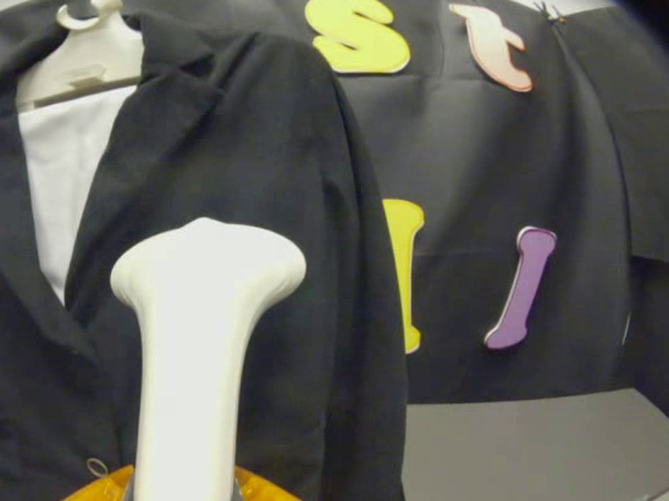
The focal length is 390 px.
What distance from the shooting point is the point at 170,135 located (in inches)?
9.85

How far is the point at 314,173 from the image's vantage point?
0.957ft

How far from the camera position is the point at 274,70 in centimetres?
29.9

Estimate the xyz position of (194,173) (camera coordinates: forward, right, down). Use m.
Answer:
(0.264, -0.095, -0.065)

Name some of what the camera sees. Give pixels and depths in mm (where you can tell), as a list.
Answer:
- white garment steamer [194, 406]: 107 mm
- black jacket [258, 162]: 275 mm
- pale hanger [81, 53]

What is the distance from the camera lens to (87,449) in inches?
8.19

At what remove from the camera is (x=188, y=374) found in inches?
4.47

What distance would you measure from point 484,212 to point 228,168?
64.6 centimetres

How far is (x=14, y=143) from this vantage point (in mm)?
247

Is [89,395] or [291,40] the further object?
[291,40]

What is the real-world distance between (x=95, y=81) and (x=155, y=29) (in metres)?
0.079

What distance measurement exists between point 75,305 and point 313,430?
0.665ft

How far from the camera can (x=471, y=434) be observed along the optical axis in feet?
1.475

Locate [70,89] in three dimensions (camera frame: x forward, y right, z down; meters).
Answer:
(0.275, -0.217, -0.187)

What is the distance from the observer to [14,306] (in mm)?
221

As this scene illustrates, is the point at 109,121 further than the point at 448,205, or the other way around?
the point at 448,205

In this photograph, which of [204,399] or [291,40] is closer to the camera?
[204,399]

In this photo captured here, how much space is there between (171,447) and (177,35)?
344mm
